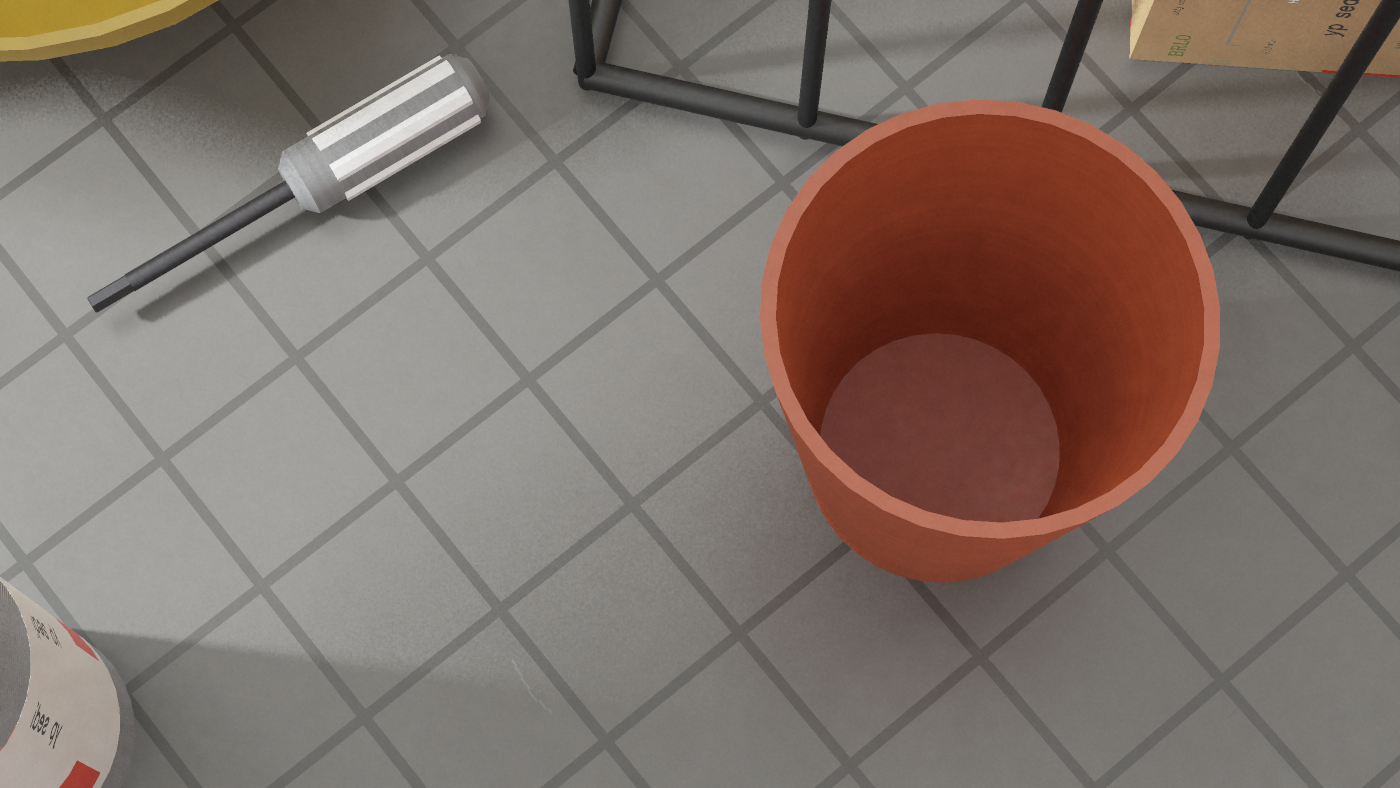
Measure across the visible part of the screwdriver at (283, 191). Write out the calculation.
Actual size ≈ 10.3 cm
Endpoints: (91, 305), (480, 76)
Size in the image = √((480 − 91)² + (305 − 76)²) = 451 px
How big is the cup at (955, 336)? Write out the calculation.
Actual size ≈ 8.6 cm
Endpoints: (789, 426), (1186, 213)
Size in the image = √((1186 − 789)² + (426 − 213)²) = 451 px
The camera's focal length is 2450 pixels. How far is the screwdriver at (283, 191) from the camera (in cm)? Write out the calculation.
Distance from the camera = focal length × actual size ÷ size in the image = 2450 × 10.3 ÷ 451 = 56.0 cm
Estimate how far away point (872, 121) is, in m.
0.580
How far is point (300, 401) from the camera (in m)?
0.561
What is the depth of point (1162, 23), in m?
0.563
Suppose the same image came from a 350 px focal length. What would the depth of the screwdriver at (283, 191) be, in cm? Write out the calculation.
Distance from the camera = focal length × actual size ÷ size in the image = 350 × 10.3 ÷ 451 = 8.0 cm
